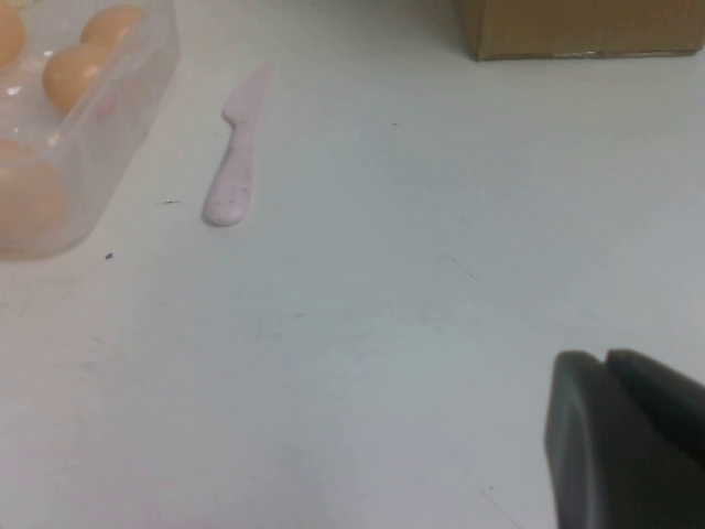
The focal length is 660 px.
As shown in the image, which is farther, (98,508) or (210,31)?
(210,31)

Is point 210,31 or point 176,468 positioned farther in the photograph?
point 210,31

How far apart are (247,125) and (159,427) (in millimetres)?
210

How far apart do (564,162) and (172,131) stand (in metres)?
0.23

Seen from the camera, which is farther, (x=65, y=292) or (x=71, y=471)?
(x=65, y=292)

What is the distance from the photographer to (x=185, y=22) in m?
0.51

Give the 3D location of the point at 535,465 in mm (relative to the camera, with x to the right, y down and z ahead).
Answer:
(66, 67, 231)

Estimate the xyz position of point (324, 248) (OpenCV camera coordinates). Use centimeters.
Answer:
(-0.9, -1.1, 32.1)

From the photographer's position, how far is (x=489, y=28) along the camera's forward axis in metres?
0.43

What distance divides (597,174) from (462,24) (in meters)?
0.18

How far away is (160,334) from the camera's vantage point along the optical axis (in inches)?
11.25

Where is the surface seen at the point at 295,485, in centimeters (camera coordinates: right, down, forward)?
(-1.7, 7.4, 23.1)

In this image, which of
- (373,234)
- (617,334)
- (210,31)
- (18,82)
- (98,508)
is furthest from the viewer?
(210,31)

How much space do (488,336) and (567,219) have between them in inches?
3.54

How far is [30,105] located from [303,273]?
218 mm

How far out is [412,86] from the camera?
429mm

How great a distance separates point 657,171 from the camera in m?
0.35

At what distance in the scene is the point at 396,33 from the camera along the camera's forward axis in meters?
0.48

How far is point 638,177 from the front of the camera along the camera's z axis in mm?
351

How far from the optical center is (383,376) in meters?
0.27

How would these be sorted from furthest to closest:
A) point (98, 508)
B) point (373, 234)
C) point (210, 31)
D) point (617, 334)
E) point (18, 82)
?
point (210, 31) > point (18, 82) > point (373, 234) > point (617, 334) > point (98, 508)

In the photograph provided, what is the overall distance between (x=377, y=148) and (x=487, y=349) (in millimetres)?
154

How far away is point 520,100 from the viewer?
0.41 meters
